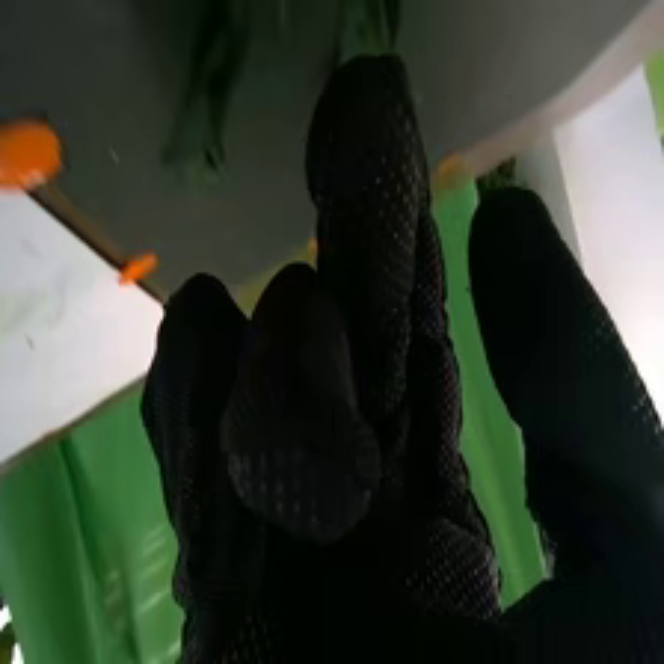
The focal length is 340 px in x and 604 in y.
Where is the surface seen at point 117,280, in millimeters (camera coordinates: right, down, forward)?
(-114, -15, 174)

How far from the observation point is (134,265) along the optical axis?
0.173 meters

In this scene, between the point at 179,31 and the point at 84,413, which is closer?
the point at 179,31

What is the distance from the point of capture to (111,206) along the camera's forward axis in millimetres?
131

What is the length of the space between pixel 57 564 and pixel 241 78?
1.369 metres

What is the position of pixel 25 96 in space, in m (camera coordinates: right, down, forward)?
(-0.080, -0.034, 0.086)

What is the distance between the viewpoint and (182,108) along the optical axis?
0.114m

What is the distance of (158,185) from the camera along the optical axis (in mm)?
137

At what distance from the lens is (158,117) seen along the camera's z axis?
11.2cm

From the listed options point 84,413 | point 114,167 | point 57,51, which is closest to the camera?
point 57,51

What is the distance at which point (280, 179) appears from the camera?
0.184 m

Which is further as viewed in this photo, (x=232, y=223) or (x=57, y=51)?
(x=232, y=223)

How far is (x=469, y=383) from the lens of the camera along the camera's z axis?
1.386 metres

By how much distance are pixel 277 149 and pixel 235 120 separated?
0.105ft

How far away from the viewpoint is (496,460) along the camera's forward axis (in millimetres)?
1396

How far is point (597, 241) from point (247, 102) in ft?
9.575

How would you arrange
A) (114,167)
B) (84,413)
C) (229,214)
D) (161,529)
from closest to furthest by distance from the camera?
1. (114,167)
2. (229,214)
3. (84,413)
4. (161,529)

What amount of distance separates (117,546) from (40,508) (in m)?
0.247

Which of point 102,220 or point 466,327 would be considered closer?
point 102,220

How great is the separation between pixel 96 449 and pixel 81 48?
128.6cm

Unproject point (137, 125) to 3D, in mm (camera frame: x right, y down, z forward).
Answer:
(-65, -38, 110)

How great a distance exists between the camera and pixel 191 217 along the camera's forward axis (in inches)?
6.60

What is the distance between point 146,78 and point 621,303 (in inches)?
117.63
